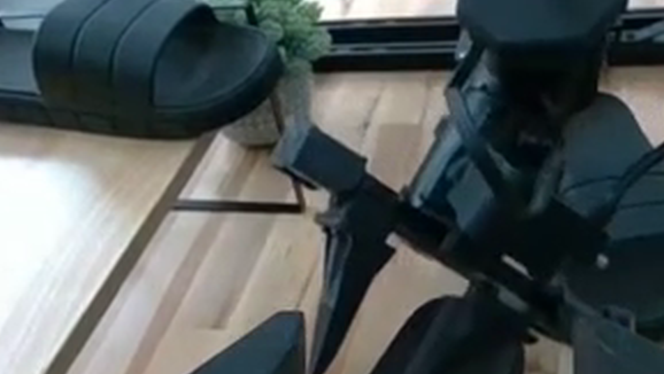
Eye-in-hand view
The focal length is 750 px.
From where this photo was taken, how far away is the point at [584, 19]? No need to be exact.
286 millimetres
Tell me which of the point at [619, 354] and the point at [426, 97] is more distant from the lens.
the point at [426, 97]
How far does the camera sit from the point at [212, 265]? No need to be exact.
588 millimetres
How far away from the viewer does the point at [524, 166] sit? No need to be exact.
324 millimetres
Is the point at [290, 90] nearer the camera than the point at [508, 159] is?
no
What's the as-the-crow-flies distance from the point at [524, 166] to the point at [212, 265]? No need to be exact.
326 millimetres
